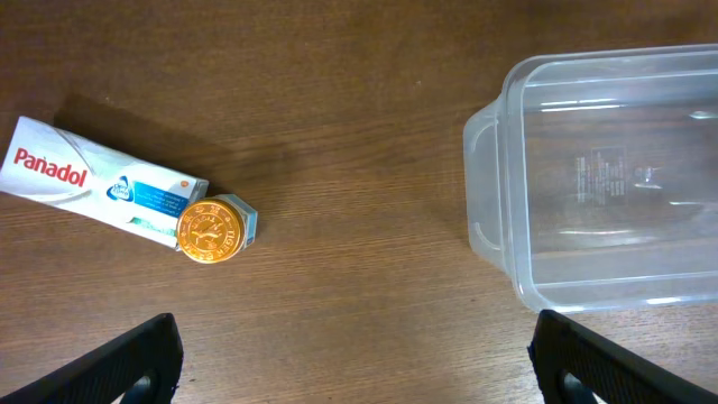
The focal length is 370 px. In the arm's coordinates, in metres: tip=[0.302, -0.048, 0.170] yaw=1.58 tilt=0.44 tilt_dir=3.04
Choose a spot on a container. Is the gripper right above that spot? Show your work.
Container: at (591, 140)
Where the gripper would land: (346, 244)
Error right in the picture ≈ 0.193 m
Error up in the picture ≈ 0.083 m
Picture right, in the arm's axes = (cos(yaw), sin(yaw)) = (cos(1.58), sin(1.58)) = (-0.009, 1.000)
Picture up, in the arm's axes = (-sin(yaw), cos(yaw)) = (-1.000, -0.009)
Move = error right × picture right + error up × picture up = 0.193 × (-0.009, 1.000) + 0.083 × (-1.000, -0.009) = (-0.085, 0.192) m
Target = tip + move = (0.302, -0.048) + (-0.085, 0.192) = (0.217, 0.144) m
Distance to move = √((-0.085)² + 0.192²) = 0.210 m
Lined up (within 0.02 m)? 0.210 ≥ 0.02, so no
